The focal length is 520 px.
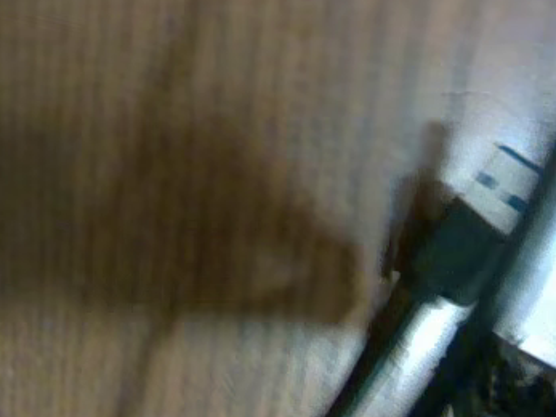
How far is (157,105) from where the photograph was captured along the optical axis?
114 mm

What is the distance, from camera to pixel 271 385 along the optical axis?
131 mm

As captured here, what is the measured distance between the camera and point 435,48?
11.5 cm

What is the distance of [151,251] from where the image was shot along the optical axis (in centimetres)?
12.2

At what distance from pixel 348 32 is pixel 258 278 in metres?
0.058

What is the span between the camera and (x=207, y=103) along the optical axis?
115mm

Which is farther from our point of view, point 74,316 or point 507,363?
point 74,316

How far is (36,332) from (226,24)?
0.089 m

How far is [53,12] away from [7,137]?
1.22 inches

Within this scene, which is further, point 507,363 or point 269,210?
point 269,210

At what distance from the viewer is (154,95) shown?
0.113 meters

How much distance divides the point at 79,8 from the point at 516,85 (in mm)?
94

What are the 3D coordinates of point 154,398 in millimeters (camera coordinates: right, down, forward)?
(-32, 49, 131)

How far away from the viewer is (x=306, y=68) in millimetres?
114

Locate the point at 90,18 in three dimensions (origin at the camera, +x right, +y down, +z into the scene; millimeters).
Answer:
(-41, -42, 109)

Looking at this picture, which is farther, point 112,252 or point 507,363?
point 112,252

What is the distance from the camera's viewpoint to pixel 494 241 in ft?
0.408

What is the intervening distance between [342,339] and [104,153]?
7.1cm

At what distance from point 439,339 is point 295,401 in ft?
0.122

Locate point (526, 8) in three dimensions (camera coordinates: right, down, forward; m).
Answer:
(0.049, -0.040, 0.114)

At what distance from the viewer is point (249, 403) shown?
0.132 m
